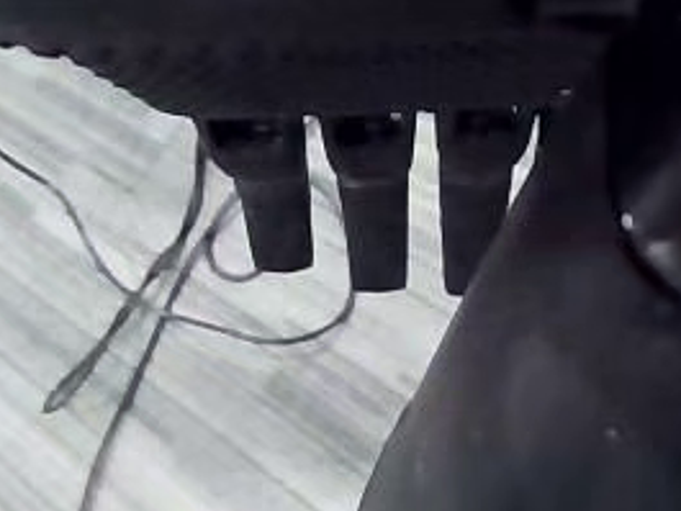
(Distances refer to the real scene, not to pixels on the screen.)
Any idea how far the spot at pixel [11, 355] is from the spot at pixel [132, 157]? 22.3 cm
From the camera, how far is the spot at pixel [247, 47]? 7.4 cm
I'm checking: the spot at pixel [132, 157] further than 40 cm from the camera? yes
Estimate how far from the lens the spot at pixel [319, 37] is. 7.0 cm
